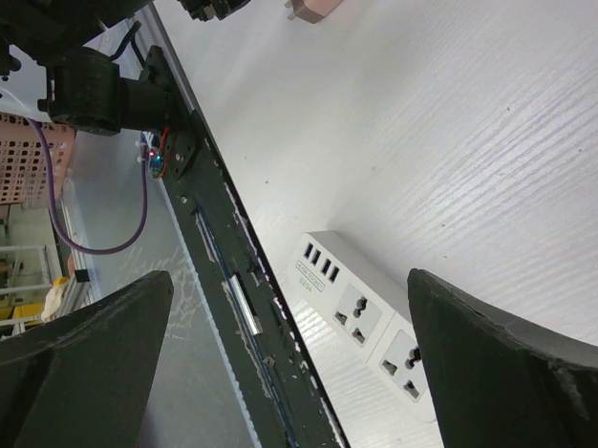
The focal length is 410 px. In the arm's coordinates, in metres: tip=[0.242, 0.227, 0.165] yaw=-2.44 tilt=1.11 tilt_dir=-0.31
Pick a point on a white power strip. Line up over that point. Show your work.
White power strip: at (353, 295)
Going straight down, the gripper lands at: (473, 254)
Offset right in the picture ≈ -0.072 m
Offset up in the picture ≈ -0.031 m
Picture right, in the arm's axes = (cos(yaw), sin(yaw)) = (cos(-2.44), sin(-2.44)) = (-0.764, -0.645)
Picture up, in the arm's axes = (-sin(yaw), cos(yaw)) = (0.645, -0.764)
Move = offset right × picture right + offset up × picture up = -0.072 × (-0.764, -0.645) + (-0.031) × (0.645, -0.764) = (0.035, 0.070) m
Target = tip + move = (0.242, 0.227) + (0.035, 0.070) = (0.277, 0.297) m
Distance to move = √(0.035² + 0.070²) = 0.078 m
Lined up before moving (within 0.02 m)? 0.078 ≥ 0.02, so no
